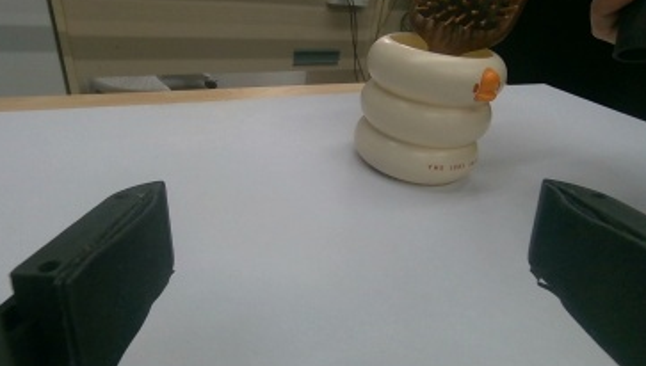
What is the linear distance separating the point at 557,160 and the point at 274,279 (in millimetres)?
316

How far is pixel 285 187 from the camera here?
27.7 centimetres

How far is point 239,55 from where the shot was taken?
143.1cm

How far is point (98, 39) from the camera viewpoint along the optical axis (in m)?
1.187

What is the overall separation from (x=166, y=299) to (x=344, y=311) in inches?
3.33

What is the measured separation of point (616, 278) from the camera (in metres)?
0.071

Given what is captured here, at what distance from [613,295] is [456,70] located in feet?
0.681

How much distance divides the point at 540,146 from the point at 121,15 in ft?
4.127

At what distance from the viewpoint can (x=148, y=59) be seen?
50.76 inches

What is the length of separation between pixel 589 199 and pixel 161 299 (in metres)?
0.172

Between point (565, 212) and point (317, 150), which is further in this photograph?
point (317, 150)

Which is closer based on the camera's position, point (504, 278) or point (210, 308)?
point (210, 308)

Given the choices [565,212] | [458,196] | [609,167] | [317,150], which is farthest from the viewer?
[609,167]

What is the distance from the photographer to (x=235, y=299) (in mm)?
186

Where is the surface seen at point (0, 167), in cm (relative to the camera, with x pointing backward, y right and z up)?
(-25.0, -21.7, 1.0)

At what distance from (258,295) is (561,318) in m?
0.155

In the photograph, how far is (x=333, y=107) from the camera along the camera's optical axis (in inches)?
16.89

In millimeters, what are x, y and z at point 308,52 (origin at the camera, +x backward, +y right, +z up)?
(-1553, -59, 531)

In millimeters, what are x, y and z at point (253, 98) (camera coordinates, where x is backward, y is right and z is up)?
(-419, -76, 93)

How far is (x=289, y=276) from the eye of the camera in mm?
204

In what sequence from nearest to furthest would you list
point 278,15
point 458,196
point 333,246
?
point 333,246 → point 458,196 → point 278,15

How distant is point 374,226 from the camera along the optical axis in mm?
251

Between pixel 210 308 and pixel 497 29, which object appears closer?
pixel 210 308
